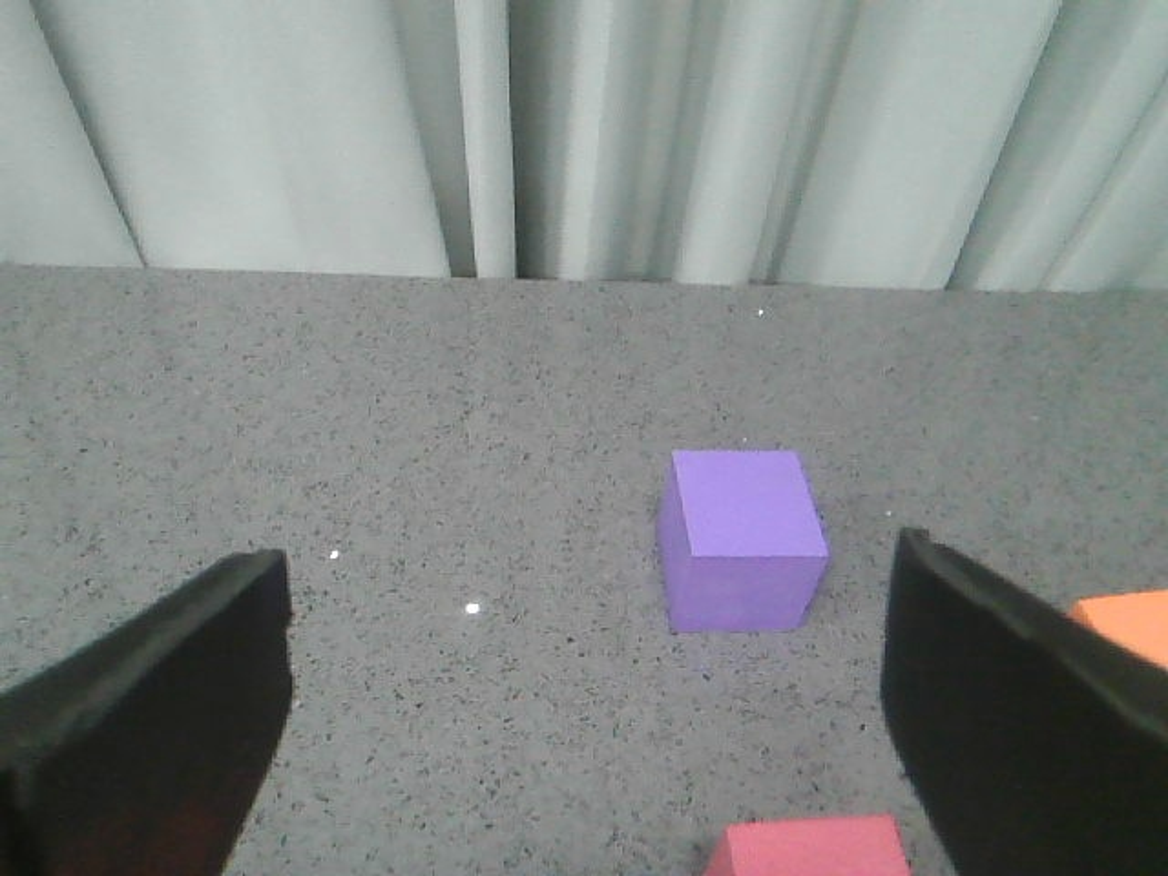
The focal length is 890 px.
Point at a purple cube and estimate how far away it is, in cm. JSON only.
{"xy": [743, 548], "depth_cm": 38.6}
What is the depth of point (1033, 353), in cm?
59.2
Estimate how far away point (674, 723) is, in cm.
39.0
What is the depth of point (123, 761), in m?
0.07
